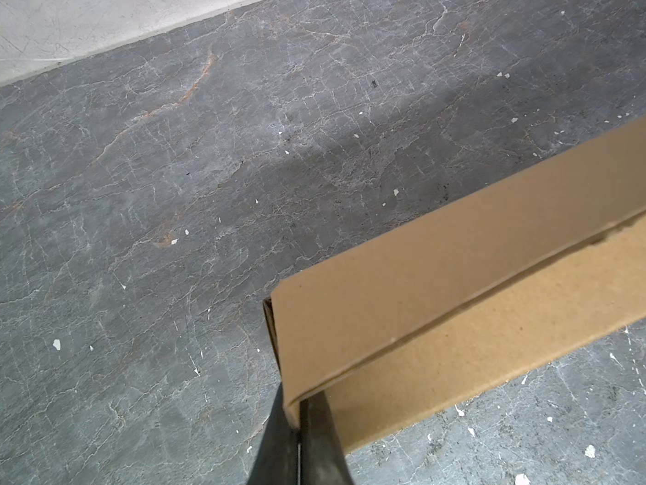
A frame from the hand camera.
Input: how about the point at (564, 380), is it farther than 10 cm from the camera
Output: yes
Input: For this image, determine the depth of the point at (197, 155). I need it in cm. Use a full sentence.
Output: From the lens, the point at (197, 155) is about 29.7 cm away.
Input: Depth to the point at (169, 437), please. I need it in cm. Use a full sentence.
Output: The depth of the point at (169, 437) is 23.5 cm.
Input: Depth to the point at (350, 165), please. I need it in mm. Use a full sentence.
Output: The point at (350, 165) sits 287 mm from the camera.
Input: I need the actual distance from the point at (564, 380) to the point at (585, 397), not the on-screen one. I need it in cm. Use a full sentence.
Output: Measured in 3D, the distance from the point at (564, 380) to the point at (585, 397) is 1.5 cm.
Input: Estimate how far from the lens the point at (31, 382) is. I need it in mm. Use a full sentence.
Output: Looking through the camera, the point at (31, 382) is about 248 mm away.
